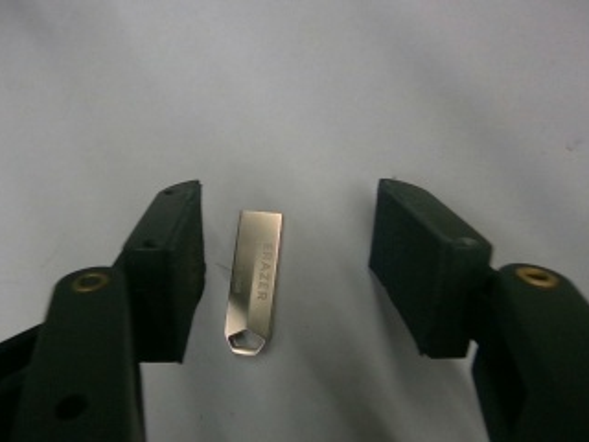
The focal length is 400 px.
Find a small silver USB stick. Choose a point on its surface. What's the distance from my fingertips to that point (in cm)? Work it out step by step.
Where the fingertips would meet: pixel (292, 244), depth ≈ 11.2 cm
Small silver USB stick: pixel (254, 280), depth ≈ 11.0 cm
Forward = object depth - fingertip depth = 11.0 - 11.2 = -0.2 cm
Right of the fingertips ≈ -1.0 cm
Down from the fingertips ≈ 1.0 cm
Total distance = sqrt(forward^2 + right^2 + down^2) = sqrt((-0.2)^2 + (-1.0)^2 + 1.0^2) = 1.4 cm
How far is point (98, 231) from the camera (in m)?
0.12
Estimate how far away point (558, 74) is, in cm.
11.0
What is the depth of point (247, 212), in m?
0.12
